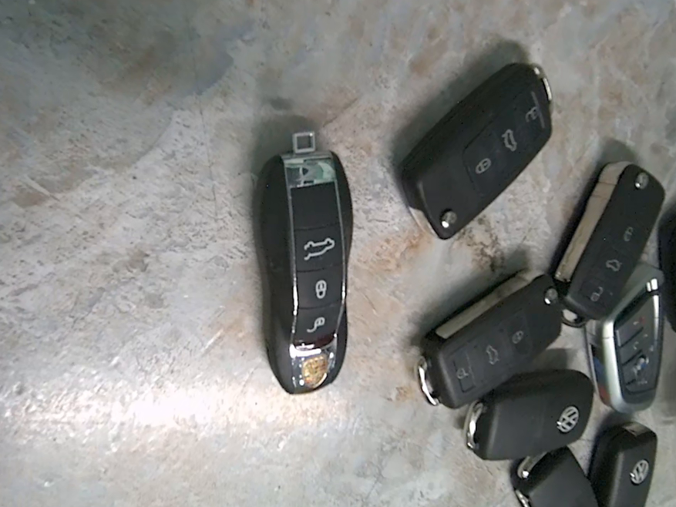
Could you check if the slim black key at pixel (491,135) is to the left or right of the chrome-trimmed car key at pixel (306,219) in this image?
right
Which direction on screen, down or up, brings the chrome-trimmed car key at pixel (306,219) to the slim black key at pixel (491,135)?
up
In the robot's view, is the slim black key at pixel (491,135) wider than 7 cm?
no
